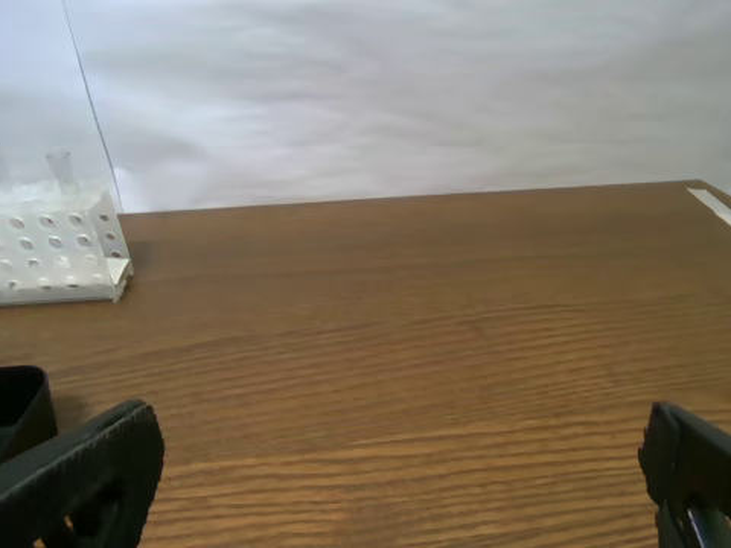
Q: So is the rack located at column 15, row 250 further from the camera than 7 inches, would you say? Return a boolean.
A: True
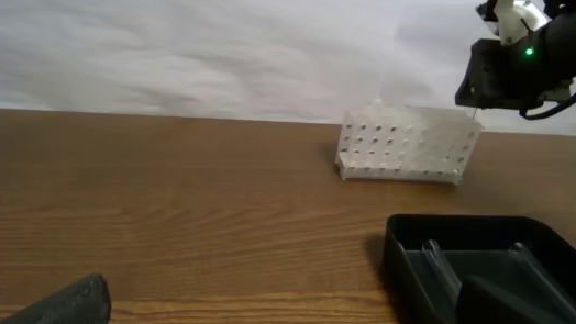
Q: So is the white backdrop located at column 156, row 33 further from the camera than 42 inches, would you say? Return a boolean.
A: False
